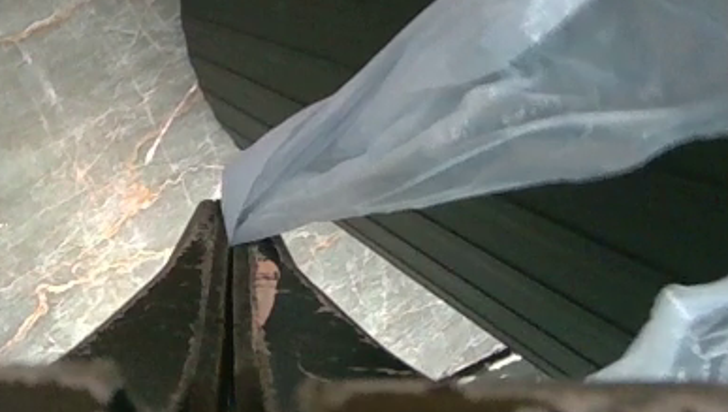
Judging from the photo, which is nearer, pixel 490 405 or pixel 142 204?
pixel 490 405

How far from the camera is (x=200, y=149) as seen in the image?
294 mm

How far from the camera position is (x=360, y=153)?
14.5 centimetres

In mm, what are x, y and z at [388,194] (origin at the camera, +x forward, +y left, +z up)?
(147, -4, 2)

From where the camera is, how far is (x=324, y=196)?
142 mm

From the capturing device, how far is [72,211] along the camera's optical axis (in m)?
0.271

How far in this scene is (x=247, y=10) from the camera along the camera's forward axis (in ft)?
0.775

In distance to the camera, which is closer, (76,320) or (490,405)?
(490,405)

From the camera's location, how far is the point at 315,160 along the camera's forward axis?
0.471 ft

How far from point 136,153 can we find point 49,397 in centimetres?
25.8

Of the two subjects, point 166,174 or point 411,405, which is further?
point 166,174

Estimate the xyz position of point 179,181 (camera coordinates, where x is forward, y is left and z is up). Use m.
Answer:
(0.293, 0.068, 0.009)

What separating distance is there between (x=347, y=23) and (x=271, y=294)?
11.3cm

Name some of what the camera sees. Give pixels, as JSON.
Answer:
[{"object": "bag", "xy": [636, 0]}]

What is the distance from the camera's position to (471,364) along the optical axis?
0.421 metres

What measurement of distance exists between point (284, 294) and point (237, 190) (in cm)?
4.5

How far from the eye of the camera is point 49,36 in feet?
0.814

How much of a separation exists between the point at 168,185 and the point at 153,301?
202 millimetres
